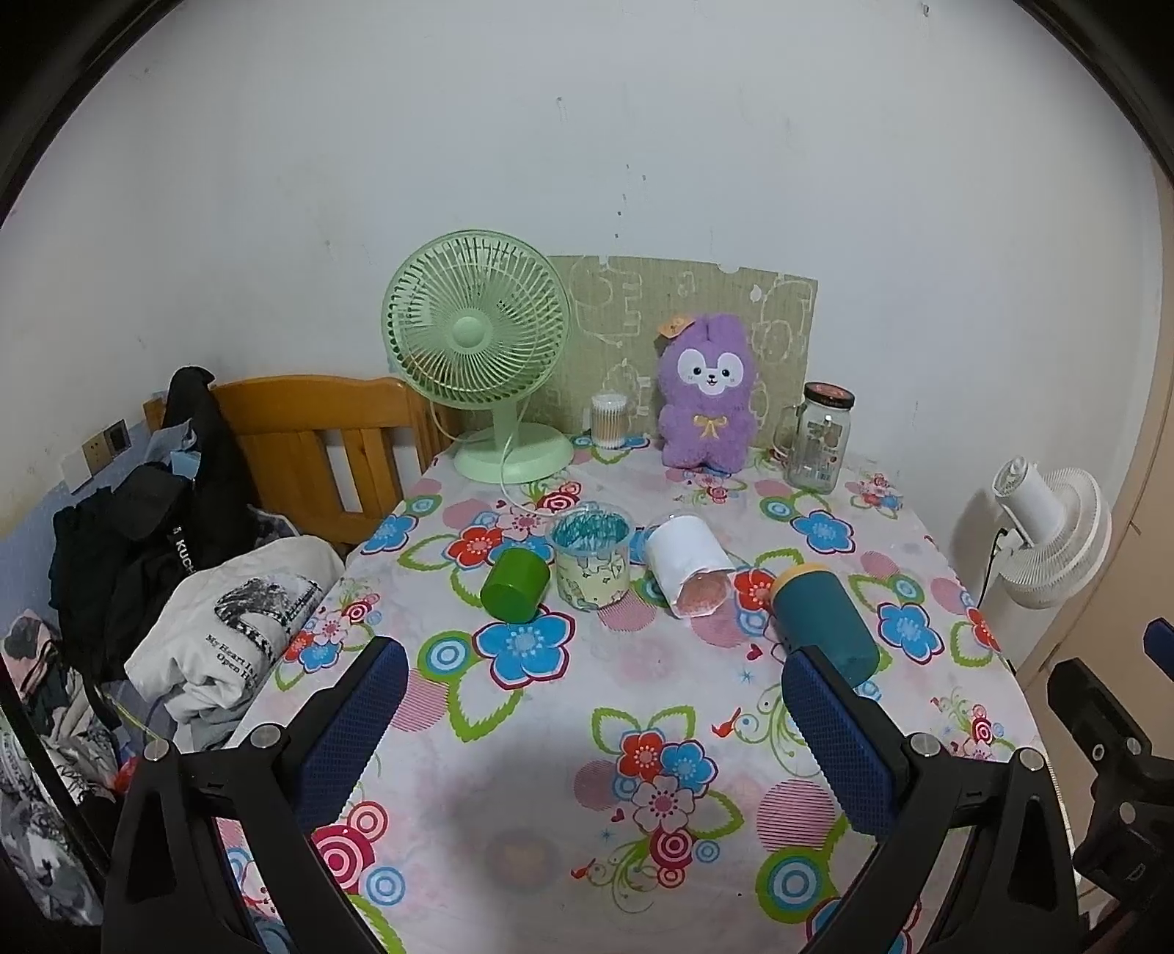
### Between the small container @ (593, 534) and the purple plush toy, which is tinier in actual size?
small container

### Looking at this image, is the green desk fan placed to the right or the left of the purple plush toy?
left

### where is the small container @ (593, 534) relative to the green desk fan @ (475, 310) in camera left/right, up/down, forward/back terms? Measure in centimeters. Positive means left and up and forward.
[-12.7, -23.9, -0.7]

